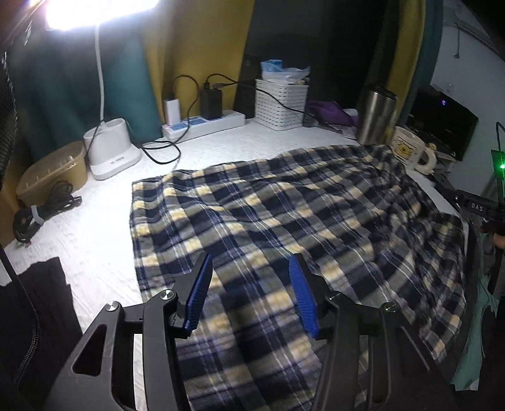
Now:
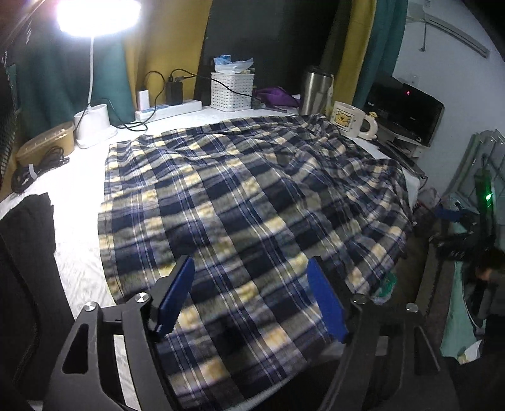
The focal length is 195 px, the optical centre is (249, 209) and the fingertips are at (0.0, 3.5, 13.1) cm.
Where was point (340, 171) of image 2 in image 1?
[417, 242]
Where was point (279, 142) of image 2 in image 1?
[355, 195]
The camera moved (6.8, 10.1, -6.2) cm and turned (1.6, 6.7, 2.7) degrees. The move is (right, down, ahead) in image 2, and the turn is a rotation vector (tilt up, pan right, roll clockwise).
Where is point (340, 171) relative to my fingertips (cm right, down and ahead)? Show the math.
Match in image 1: (417, 242)
Lens distortion: too large to triangulate
Depth ≈ 27.5 cm
Right of the camera ≈ 14.0 cm
Down from the camera ≈ -5.9 cm
Offset = (right, down, depth) - fingertips = (14.0, -5.9, 27.5) - (0.0, 3.5, 13.1) = (14.0, -9.4, 14.4) cm
Is that point where the fingertips would close? no
